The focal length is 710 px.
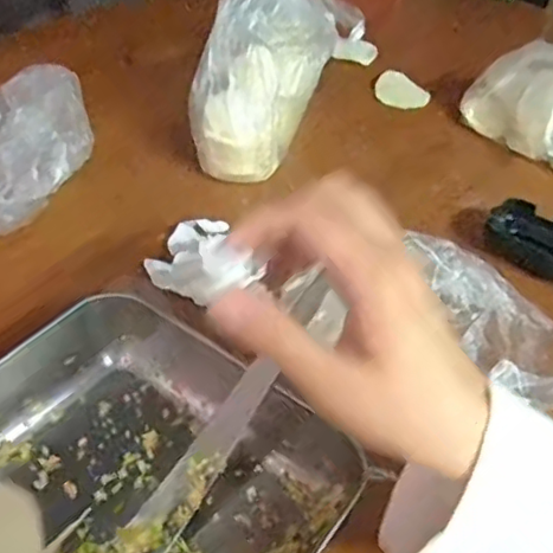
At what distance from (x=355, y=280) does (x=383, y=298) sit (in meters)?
0.013

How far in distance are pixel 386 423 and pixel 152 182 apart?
0.360m

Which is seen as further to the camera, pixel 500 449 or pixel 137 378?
pixel 137 378

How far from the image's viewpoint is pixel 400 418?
0.284m

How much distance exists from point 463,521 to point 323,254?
139mm

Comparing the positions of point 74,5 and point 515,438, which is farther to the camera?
point 74,5

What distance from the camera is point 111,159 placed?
0.607 meters

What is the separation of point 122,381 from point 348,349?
0.627ft

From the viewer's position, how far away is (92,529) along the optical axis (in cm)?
35.6

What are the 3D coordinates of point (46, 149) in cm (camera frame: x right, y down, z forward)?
(-16.0, -8.8, 49.0)

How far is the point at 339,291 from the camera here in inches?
11.06

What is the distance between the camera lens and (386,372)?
28.2 cm

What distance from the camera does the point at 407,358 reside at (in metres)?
0.284

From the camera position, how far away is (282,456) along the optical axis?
0.390 meters

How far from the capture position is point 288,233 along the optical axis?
291 millimetres

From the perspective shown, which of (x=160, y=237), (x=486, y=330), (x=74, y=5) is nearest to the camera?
(x=486, y=330)

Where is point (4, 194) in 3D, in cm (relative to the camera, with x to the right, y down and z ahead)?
(-18.6, -5.6, 47.9)

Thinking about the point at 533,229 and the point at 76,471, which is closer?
the point at 76,471

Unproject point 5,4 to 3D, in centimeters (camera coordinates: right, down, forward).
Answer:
(-30.8, -30.9, 80.0)

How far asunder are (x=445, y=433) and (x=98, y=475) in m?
0.196

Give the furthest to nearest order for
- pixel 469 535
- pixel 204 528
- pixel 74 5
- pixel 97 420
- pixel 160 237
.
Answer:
pixel 74 5, pixel 160 237, pixel 97 420, pixel 204 528, pixel 469 535

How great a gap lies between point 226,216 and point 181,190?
48 millimetres

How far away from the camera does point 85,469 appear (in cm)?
38.4
